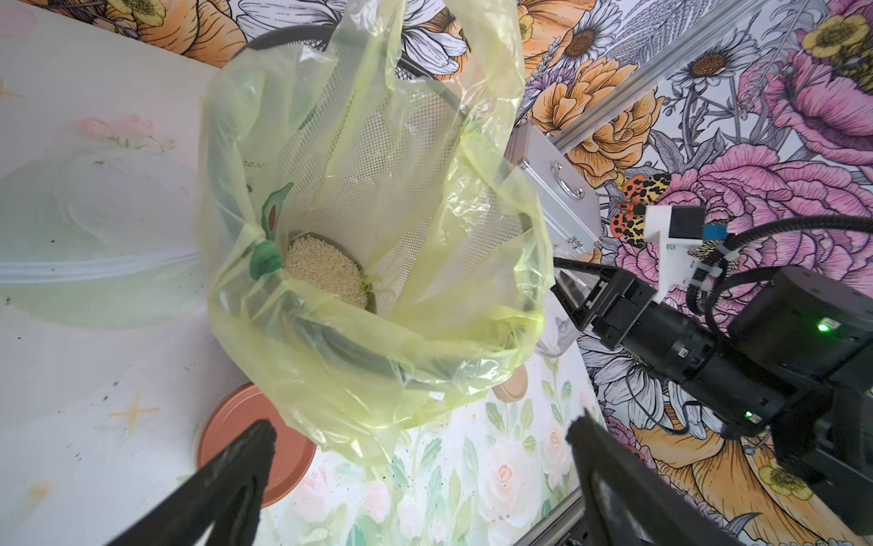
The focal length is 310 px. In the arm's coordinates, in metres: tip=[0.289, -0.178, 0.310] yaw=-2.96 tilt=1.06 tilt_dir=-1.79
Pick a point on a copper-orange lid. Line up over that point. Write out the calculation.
Copper-orange lid: at (247, 406)
Spot straight below the gripper: (360, 434)
Gap right in the image ≈ -0.031 m
Gap up in the image ≈ 0.016 m
Image right, in the arm's axes = (cos(yaw), sin(yaw)) = (cos(-2.96), sin(-2.96)) = (-0.984, -0.181)
Image up, in the arm's axes = (-sin(yaw), cos(yaw)) = (0.181, -0.984)
Move = gap right · image right + gap up · image up = -0.031 · (-0.984, -0.181) + 0.016 · (0.181, -0.984) = (0.033, -0.010) m
Goal = tip + move = (0.289, -0.178) + (0.033, -0.010) = (0.322, -0.188) m
Distance to move = √(0.033² + (-0.010)²) = 0.034 m
Lined up to begin with (within 0.02 m)? 0.034 ≥ 0.02, so no
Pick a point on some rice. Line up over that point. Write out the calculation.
Rice: at (316, 262)
Spot straight below the gripper: (360, 434)
Gap right in the image ≈ 0.023 m, after correcting for the viewing angle (in raw pixels, the point is left of the landing spot)
Gap up in the image ≈ 0.181 m
Image right, in the arm's axes = (cos(yaw), sin(yaw)) = (cos(-2.96), sin(-2.96)) = (-0.984, -0.181)
Image up, in the arm's axes = (-sin(yaw), cos(yaw)) = (0.181, -0.984)
Move = gap right · image right + gap up · image up = 0.023 · (-0.984, -0.181) + 0.181 · (0.181, -0.984) = (0.010, -0.182) m
Goal = tip + move = (0.289, -0.178) + (0.010, -0.182) = (0.299, -0.360) m
Distance to move = √(0.010² + (-0.182)²) = 0.182 m
Lined up to begin with (within 0.02 m)? 0.182 ≥ 0.02, so no
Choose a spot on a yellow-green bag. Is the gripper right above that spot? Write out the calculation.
Yellow-green bag: at (353, 154)
Spot straight below the gripper: (360, 434)
Gap right in the image ≈ 0.007 m, after correcting for the viewing angle (in raw pixels, the point is left of the landing spot)
Gap up in the image ≈ 0.226 m
Image right, in the arm's axes = (cos(yaw), sin(yaw)) = (cos(-2.96), sin(-2.96)) = (-0.984, -0.181)
Image up, in the arm's axes = (-sin(yaw), cos(yaw)) = (0.181, -0.984)
Move = gap right · image right + gap up · image up = 0.007 · (-0.984, -0.181) + 0.226 · (0.181, -0.984) = (0.034, -0.224) m
Goal = tip + move = (0.289, -0.178) + (0.034, -0.224) = (0.323, -0.402) m
Distance to move = √(0.034² + (-0.224)²) = 0.227 m
Lined up (within 0.02 m)? 0.227 ≥ 0.02, so no
